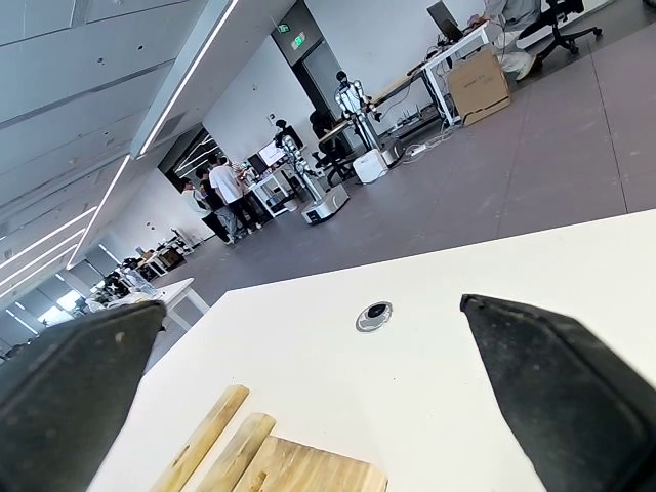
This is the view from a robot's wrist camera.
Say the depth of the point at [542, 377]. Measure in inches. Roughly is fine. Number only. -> 3
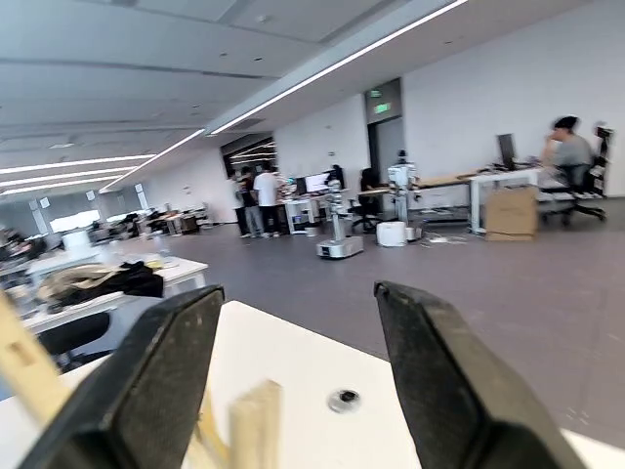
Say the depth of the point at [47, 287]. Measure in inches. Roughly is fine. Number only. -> 49
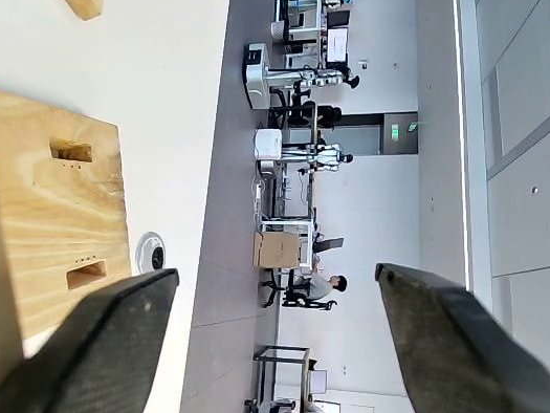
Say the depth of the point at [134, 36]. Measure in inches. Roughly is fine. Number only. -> 11
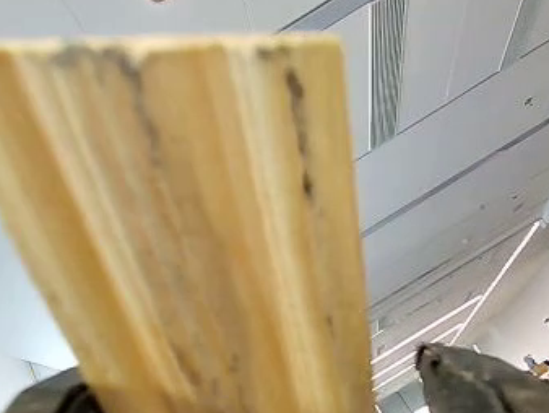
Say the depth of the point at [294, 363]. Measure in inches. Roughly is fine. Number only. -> 3
